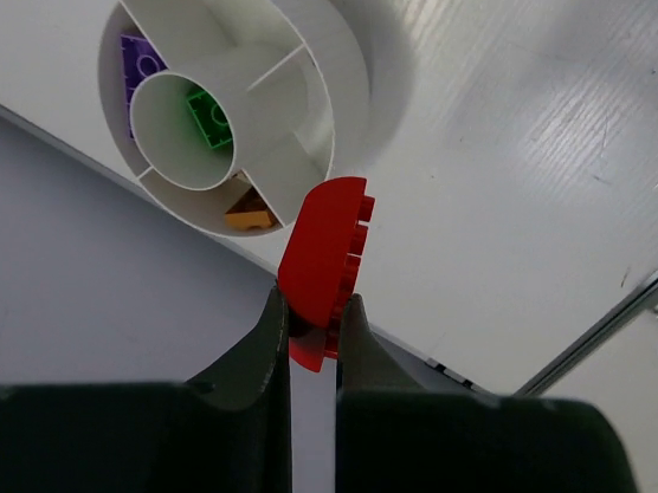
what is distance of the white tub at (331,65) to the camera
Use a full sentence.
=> The range from the camera to the white tub at (331,65) is 23.5 cm.
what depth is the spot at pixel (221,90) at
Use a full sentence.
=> The camera is separated from the spot at pixel (221,90) by 22.8 cm.
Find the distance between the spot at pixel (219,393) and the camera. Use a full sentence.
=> The scene depth at the spot at pixel (219,393) is 7.2 cm.
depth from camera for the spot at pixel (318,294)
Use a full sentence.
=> From the lens, the spot at pixel (318,294) is about 14.2 cm away.
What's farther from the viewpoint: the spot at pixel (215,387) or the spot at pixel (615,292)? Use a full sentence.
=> Depth comparison of the spot at pixel (215,387) and the spot at pixel (615,292): the farther is the spot at pixel (615,292).
